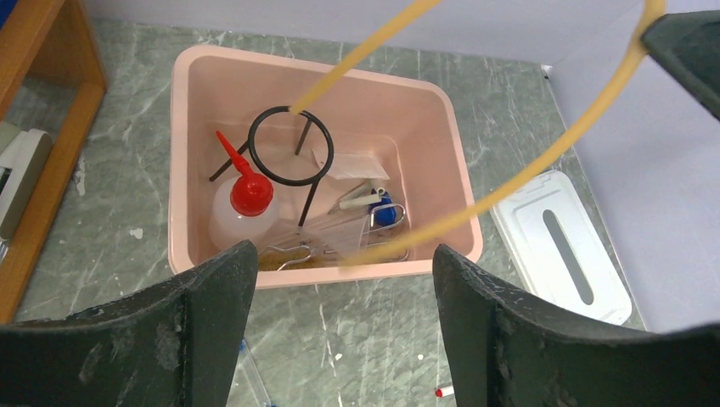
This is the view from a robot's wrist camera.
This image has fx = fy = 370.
Should a person facing the camera turn right to look at the red-capped squeeze bottle near 244,216?
=> yes
If the gripper moved a little to the right in this view, would it get closer to the red-capped squeeze bottle near 244,216?
=> no
